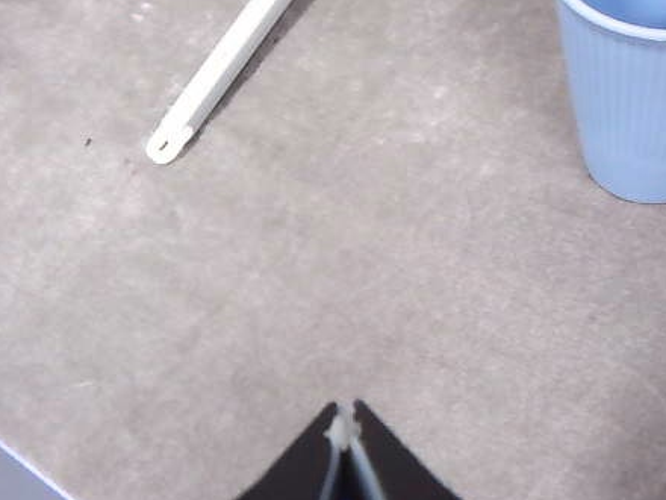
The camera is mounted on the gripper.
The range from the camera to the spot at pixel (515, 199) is 0.302 meters.
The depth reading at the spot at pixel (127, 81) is 0.414 meters.
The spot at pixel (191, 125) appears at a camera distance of 0.375 meters.
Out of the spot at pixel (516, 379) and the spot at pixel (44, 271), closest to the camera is the spot at pixel (516, 379).
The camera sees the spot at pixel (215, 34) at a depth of 0.411 meters.
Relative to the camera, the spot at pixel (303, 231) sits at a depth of 0.327 meters.
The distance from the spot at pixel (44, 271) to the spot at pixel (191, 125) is 0.109 meters.
